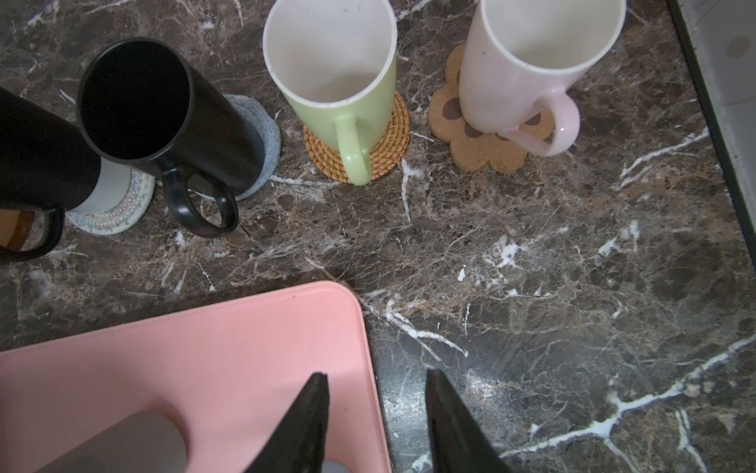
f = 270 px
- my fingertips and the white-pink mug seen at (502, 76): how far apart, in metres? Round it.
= 0.18
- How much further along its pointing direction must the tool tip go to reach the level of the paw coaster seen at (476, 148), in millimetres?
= 199
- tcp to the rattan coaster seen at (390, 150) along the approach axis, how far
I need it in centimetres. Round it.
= 20
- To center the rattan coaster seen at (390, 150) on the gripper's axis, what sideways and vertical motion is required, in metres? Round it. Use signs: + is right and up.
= 0.01, 0.04
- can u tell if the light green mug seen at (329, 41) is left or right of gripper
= left
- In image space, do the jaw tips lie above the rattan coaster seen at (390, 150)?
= nope
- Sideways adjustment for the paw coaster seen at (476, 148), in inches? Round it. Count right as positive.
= 4
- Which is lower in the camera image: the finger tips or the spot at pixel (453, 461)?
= the spot at pixel (453, 461)
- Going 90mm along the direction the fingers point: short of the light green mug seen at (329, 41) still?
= yep
